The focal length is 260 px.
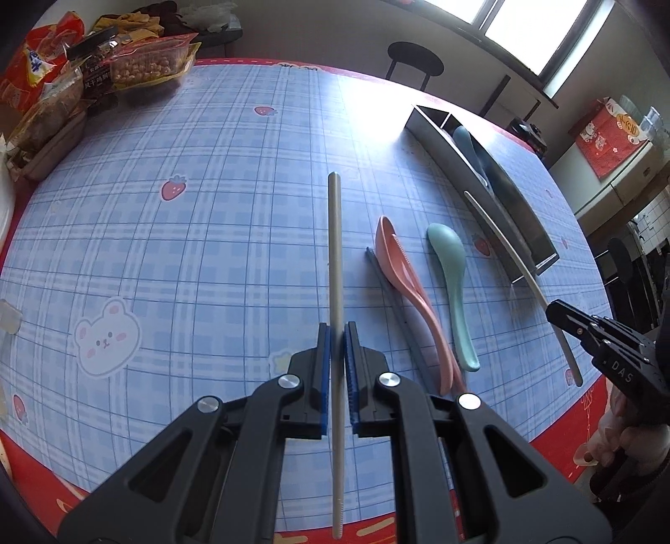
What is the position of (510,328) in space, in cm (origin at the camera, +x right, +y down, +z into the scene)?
(18.6, 6.3, 22.3)

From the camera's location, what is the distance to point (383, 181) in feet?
0.865

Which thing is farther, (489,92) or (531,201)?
(489,92)

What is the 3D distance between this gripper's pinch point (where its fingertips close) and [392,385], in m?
0.058

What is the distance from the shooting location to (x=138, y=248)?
16.2 cm

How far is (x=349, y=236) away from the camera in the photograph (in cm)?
21.8

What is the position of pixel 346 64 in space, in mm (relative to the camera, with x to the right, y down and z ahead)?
(51, -945, 921)

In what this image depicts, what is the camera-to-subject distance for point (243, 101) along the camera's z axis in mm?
278

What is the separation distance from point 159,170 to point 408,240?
25.4 cm

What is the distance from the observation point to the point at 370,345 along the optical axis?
180 millimetres

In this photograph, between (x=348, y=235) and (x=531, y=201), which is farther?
(x=531, y=201)

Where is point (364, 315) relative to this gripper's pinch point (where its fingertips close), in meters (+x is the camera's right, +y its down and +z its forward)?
(0.022, 0.000, 0.059)

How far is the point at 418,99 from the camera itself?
1.391 feet

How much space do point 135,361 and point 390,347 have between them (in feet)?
0.605

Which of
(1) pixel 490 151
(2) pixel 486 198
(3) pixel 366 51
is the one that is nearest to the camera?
(2) pixel 486 198

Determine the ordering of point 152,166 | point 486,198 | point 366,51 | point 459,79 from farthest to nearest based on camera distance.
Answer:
point 459,79
point 366,51
point 486,198
point 152,166

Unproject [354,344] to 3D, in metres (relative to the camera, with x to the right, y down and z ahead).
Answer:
(0.008, 0.030, 0.102)

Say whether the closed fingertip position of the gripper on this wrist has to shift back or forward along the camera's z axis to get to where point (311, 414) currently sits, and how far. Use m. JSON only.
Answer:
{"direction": "back", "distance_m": 0.063}

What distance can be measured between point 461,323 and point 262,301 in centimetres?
16.4

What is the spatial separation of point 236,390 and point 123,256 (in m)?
0.138

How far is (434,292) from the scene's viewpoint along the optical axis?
215 millimetres

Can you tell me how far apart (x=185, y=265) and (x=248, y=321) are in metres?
0.065

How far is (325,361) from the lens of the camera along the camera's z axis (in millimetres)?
91

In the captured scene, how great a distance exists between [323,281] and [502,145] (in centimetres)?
56.4

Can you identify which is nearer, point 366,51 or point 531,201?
point 531,201

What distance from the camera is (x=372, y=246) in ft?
0.720

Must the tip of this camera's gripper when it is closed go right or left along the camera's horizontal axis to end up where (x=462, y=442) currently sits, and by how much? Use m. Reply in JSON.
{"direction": "right", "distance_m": 0.035}
